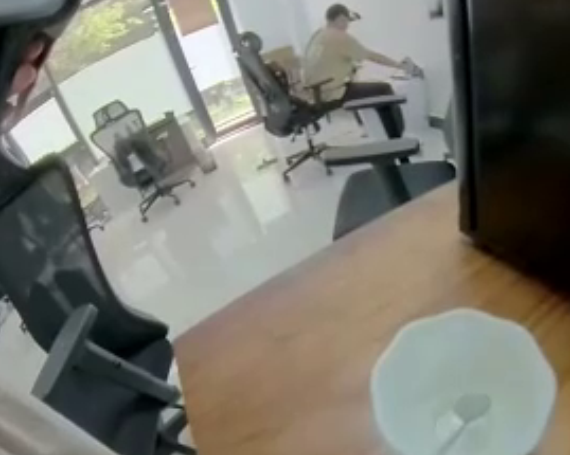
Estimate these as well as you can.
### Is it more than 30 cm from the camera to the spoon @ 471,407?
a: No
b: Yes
a

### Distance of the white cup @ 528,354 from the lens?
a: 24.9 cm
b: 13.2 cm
b

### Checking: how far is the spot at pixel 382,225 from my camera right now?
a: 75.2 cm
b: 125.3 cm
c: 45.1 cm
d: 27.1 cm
c

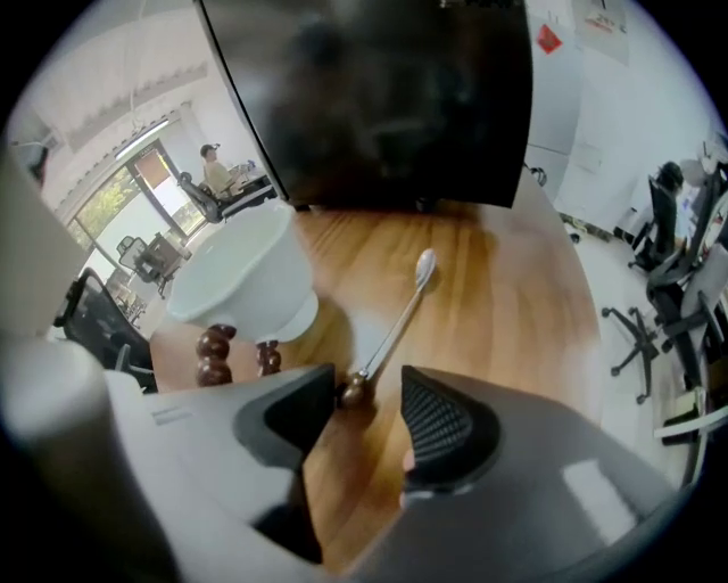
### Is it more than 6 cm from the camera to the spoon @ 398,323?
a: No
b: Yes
b

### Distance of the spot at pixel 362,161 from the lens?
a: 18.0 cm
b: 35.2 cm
a

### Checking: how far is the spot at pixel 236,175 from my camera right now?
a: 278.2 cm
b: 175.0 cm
b

